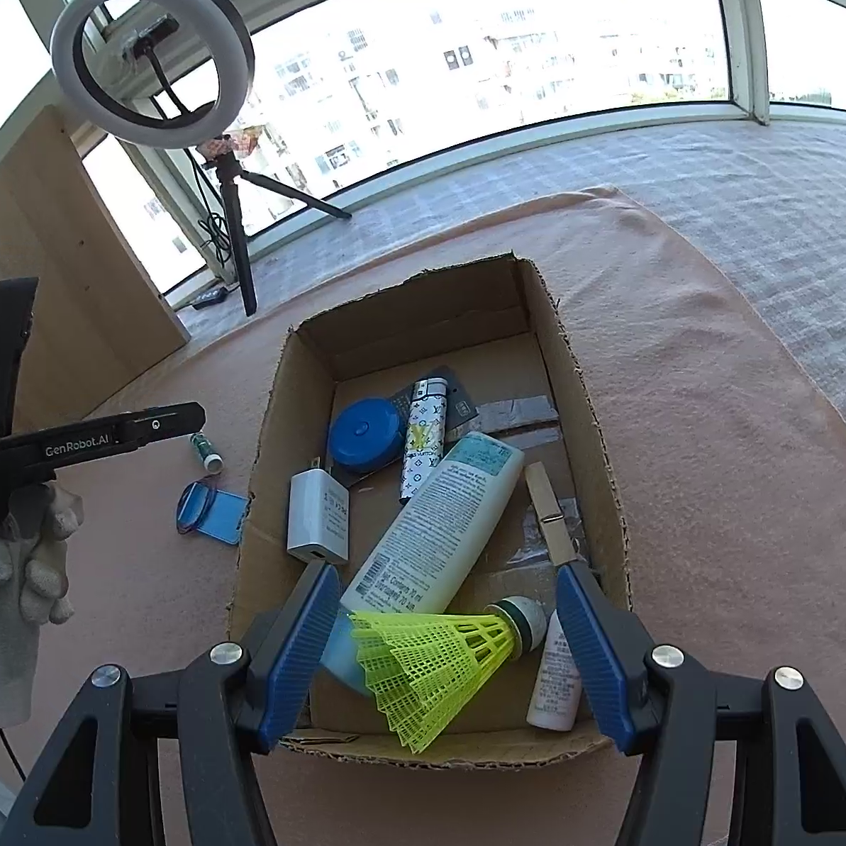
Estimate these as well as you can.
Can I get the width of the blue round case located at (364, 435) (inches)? 2.1 in
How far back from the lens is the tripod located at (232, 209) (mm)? 399 mm
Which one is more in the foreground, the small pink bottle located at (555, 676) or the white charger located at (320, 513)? the small pink bottle
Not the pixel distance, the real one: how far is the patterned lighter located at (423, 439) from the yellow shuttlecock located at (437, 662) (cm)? 14.0 cm
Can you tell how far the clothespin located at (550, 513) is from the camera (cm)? 20.6 cm
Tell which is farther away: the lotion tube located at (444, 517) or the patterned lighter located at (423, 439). the patterned lighter
